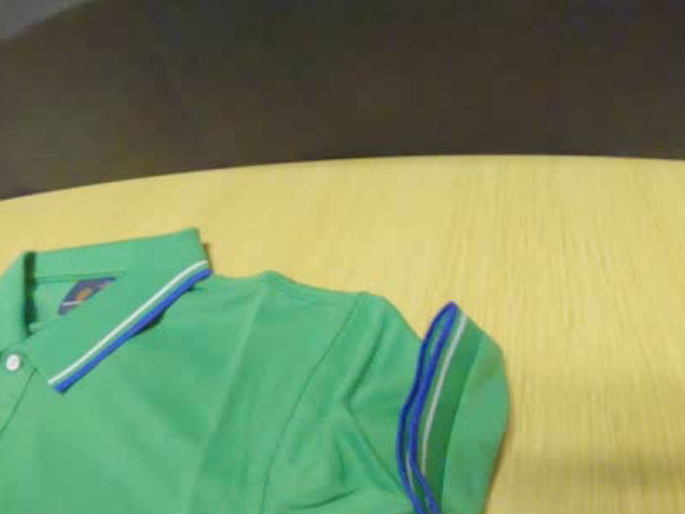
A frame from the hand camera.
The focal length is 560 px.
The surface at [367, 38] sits 0.301 m from the camera.
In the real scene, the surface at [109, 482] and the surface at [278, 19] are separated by 0.290 m, point to point.
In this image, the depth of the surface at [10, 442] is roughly 0.197 m.
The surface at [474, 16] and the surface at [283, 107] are 0.143 m apart.
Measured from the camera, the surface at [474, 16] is 0.273 m away.
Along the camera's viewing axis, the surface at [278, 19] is 0.303 m out.
